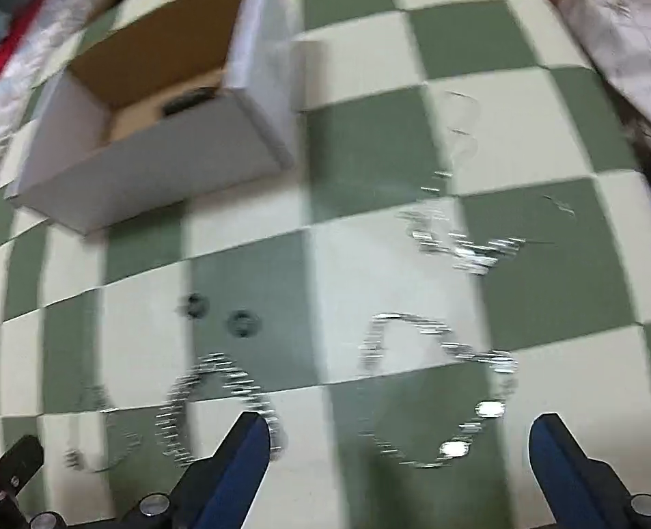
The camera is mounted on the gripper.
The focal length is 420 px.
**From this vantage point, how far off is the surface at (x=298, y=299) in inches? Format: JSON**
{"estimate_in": 8.3}

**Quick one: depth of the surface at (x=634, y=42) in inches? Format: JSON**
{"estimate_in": 17.1}

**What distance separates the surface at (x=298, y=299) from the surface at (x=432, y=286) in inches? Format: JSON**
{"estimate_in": 2.6}

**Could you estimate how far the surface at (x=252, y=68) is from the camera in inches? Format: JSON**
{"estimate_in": 7.3}

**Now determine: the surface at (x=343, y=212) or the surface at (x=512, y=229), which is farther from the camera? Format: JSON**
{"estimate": "surface at (x=343, y=212)"}

